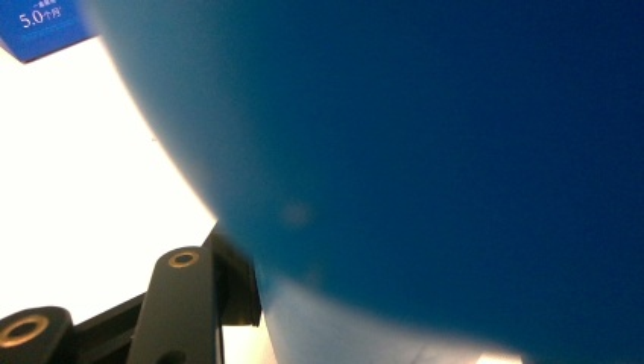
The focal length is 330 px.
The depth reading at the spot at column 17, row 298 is 6 inches.
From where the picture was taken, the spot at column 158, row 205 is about 8 inches away.
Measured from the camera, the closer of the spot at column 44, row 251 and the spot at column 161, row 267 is the spot at column 161, row 267.
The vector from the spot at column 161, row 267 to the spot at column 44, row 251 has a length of 6 inches.
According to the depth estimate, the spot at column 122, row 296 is 6 inches from the camera.
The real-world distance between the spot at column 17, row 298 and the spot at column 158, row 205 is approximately 3 inches.
